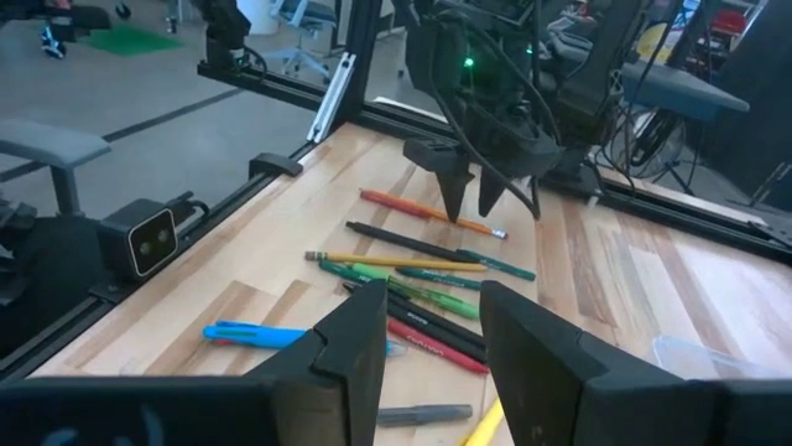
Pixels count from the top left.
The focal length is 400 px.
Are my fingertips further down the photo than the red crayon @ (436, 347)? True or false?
False.

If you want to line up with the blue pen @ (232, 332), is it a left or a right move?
Left.

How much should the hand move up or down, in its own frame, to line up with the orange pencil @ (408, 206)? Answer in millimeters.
Down 95 millimeters.

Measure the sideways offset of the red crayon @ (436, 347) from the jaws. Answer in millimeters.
Right 20 millimeters.

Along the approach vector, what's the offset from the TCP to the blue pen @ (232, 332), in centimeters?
14.3 centimeters.

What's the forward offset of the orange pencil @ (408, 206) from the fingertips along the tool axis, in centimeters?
36.9 centimeters.

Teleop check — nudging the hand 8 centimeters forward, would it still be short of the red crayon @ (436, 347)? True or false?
True.

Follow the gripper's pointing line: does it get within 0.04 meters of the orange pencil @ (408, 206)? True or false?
False.

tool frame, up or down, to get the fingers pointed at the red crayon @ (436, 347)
Down.

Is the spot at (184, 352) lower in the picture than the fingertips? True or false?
True.

